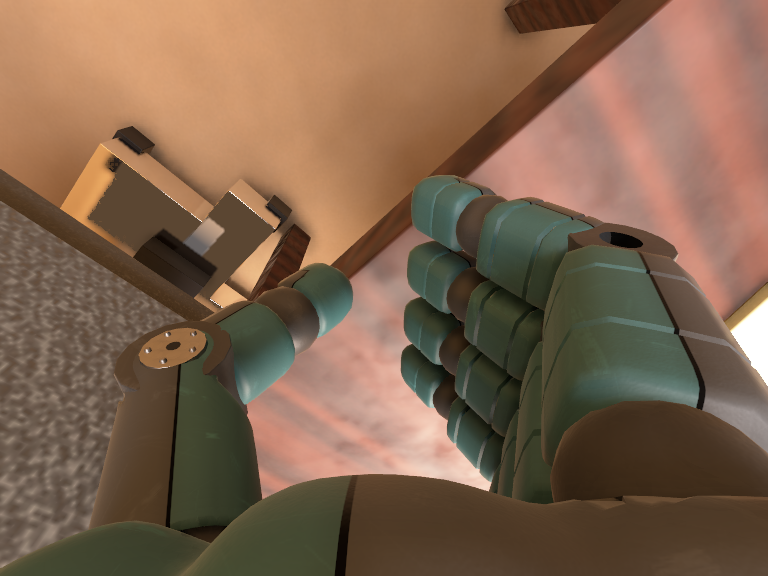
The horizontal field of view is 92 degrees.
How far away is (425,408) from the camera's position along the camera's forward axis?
0.296 meters

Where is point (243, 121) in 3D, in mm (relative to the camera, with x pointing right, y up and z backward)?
(-332, 394, -882)

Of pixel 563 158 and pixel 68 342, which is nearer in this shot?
pixel 563 158

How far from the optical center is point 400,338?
0.844 feet

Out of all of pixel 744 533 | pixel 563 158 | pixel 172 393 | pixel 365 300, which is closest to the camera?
pixel 744 533

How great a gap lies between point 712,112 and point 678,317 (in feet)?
0.614

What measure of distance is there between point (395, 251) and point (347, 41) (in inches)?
30.45

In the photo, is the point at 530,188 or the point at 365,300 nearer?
the point at 530,188

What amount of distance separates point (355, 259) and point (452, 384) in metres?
0.110

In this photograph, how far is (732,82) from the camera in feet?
0.576

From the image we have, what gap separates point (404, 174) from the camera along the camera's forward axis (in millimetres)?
952

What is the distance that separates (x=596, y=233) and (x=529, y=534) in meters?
0.086

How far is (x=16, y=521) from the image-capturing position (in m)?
0.300

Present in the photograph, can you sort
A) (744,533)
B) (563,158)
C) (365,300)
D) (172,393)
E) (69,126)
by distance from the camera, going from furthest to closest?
(69,126) → (365,300) → (563,158) → (172,393) → (744,533)

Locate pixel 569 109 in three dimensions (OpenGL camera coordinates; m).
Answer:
(0.090, 0.087, -0.181)

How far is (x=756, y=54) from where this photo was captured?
0.557 feet

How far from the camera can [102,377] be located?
16.24 inches

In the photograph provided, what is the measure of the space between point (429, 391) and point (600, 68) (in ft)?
0.554

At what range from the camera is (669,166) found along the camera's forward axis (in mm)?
196

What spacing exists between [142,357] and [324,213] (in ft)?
3.052

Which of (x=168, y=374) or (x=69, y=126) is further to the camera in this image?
(x=69, y=126)

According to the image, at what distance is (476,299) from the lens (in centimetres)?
12.8

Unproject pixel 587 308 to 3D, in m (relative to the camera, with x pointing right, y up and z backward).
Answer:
(0.037, -0.004, -0.067)
